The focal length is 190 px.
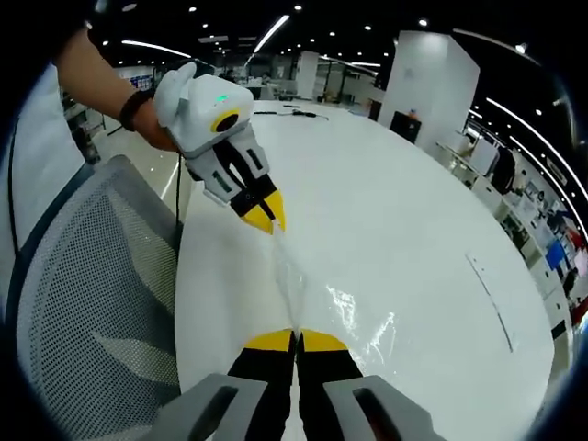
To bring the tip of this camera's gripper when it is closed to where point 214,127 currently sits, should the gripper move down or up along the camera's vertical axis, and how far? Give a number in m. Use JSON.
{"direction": "up", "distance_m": 0.138}

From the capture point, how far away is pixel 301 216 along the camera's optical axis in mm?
336

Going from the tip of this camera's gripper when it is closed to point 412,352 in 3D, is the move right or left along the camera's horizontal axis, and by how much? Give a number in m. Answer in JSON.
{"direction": "right", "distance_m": 0.143}

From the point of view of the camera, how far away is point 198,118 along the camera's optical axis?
0.351 feet

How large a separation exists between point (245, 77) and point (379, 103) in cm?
294.3

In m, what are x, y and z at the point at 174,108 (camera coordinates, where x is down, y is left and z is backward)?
(-0.098, 0.095, -0.105)

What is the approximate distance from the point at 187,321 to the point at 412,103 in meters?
2.656

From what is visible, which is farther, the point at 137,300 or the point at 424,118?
the point at 424,118

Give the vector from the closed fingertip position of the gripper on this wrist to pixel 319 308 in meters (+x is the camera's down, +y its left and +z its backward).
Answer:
(0.036, -0.018, -0.096)

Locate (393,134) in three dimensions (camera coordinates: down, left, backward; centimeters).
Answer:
(-67.9, -67.3, -107.5)

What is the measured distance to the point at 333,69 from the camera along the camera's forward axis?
3.241 meters

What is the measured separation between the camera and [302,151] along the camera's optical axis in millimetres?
550

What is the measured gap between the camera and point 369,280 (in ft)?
0.858

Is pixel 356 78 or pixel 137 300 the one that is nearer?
pixel 137 300

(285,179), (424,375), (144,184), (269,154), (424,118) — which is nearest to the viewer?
(424,375)

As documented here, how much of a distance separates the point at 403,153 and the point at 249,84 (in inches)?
148.89

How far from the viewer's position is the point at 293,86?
323.1 cm

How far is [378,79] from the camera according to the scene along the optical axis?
6.131 feet

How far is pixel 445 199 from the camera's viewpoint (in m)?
0.517

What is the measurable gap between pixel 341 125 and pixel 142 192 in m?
0.993

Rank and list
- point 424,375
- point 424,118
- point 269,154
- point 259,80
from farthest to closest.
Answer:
1. point 259,80
2. point 424,118
3. point 269,154
4. point 424,375

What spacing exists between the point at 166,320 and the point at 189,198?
9.34 inches

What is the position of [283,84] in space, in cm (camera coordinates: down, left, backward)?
(-311.7, 25.0, -317.0)

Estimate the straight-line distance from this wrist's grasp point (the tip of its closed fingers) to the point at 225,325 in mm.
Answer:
122

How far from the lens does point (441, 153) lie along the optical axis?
1645 millimetres

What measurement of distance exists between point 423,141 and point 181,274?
8.276 ft
